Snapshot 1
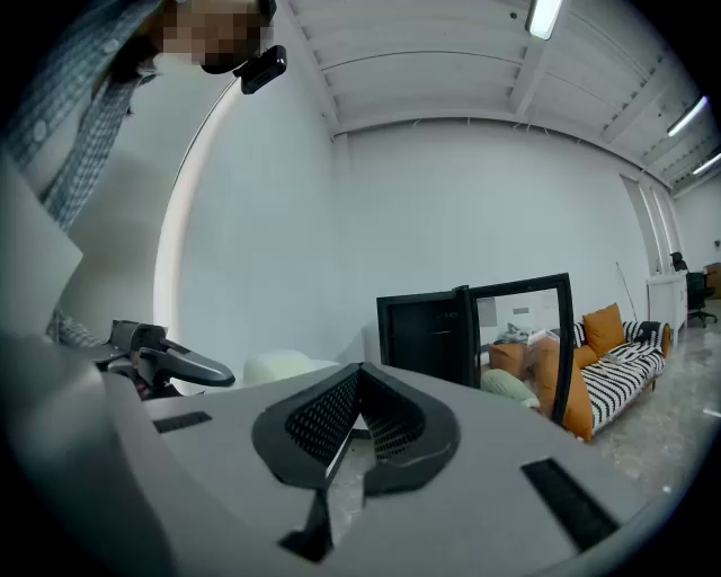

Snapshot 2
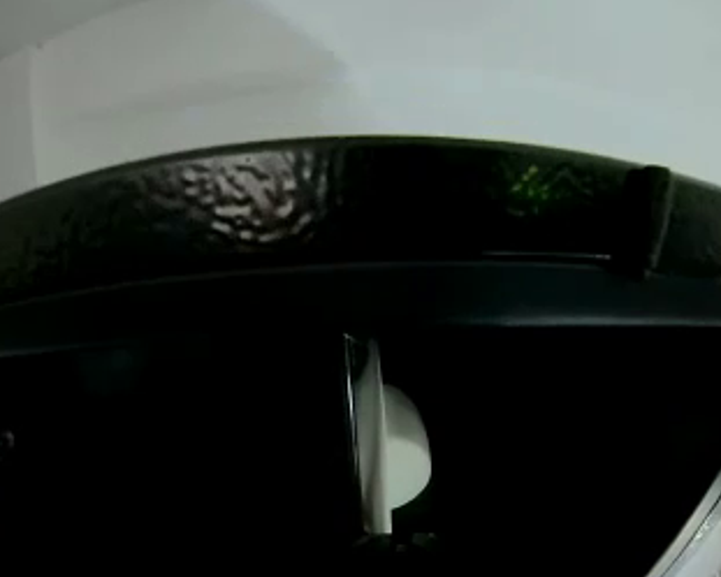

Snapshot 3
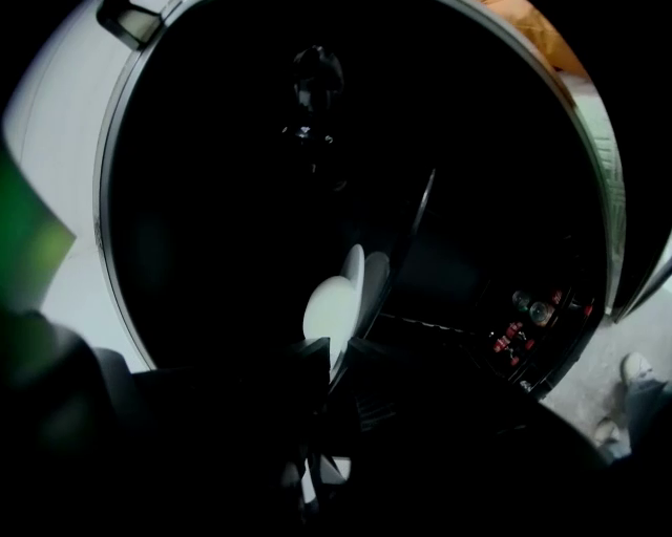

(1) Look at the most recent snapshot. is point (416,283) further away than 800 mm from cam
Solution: No.
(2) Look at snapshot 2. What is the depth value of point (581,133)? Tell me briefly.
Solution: 473 mm, roughly.
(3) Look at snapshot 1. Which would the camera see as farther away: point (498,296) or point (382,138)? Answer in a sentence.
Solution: Point (382,138) is further.
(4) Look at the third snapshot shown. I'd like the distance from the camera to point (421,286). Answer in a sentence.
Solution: Its depth is about 366 mm.
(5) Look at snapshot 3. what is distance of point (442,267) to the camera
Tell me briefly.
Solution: Maybe 352 mm.
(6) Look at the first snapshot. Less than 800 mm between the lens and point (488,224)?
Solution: No.
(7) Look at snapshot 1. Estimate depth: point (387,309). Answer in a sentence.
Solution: The depth is 688 mm.
